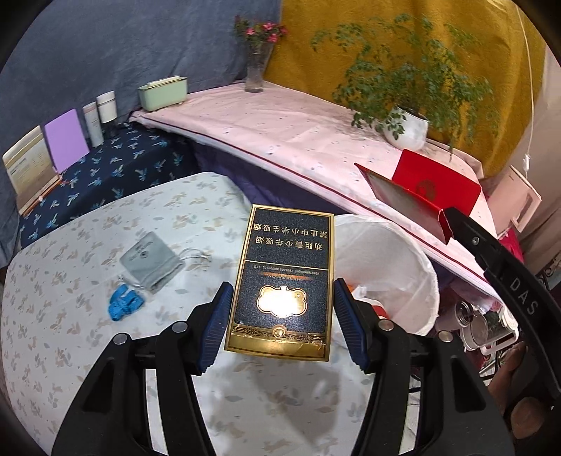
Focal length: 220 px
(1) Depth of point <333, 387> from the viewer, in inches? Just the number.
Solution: 7.7
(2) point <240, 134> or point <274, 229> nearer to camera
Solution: point <274, 229>
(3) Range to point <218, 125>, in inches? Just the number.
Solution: 20.8
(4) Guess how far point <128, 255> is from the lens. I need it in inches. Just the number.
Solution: 10.9
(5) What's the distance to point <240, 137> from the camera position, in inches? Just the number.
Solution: 19.3
